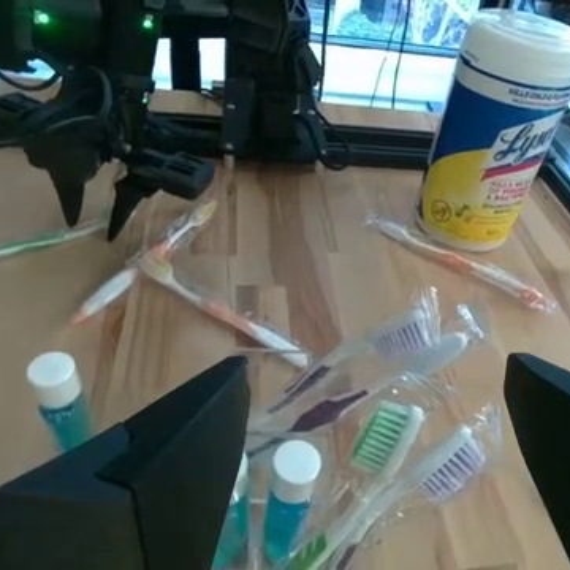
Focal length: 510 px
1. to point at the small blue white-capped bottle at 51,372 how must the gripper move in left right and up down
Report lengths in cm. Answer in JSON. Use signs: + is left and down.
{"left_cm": 15.8, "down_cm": 7.8}
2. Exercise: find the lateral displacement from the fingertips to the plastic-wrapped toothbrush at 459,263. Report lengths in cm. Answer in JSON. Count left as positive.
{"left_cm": -11.2}
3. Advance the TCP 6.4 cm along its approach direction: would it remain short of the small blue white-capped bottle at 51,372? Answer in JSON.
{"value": true}
